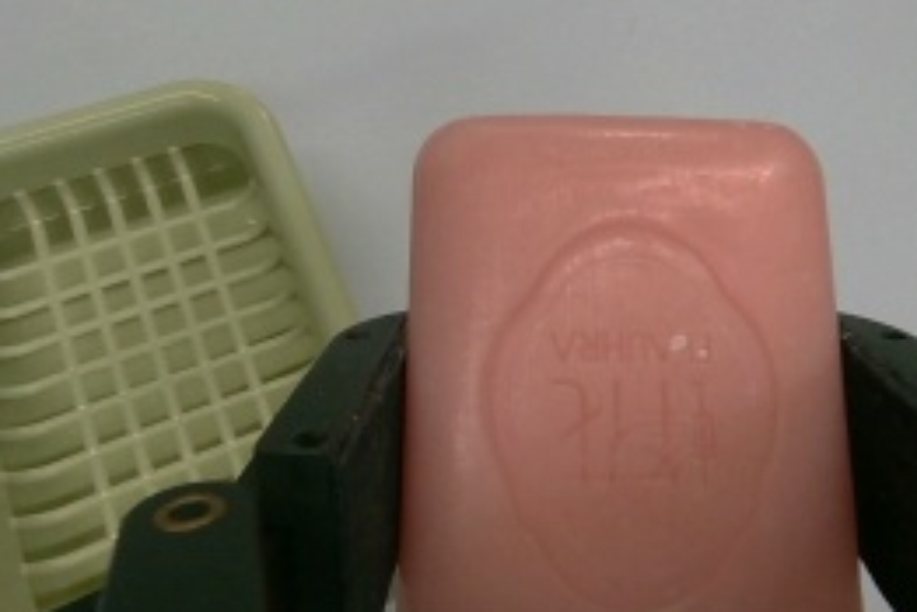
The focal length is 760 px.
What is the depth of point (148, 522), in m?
0.064
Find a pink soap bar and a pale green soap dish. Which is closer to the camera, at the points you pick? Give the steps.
Pink soap bar: pixel (631, 596), depth ≈ 7.6 cm
Pale green soap dish: pixel (117, 299), depth ≈ 17.2 cm
Depths: 7.6 < 17.2
Closer to the camera: pink soap bar
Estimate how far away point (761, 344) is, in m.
0.081
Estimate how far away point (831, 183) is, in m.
0.226
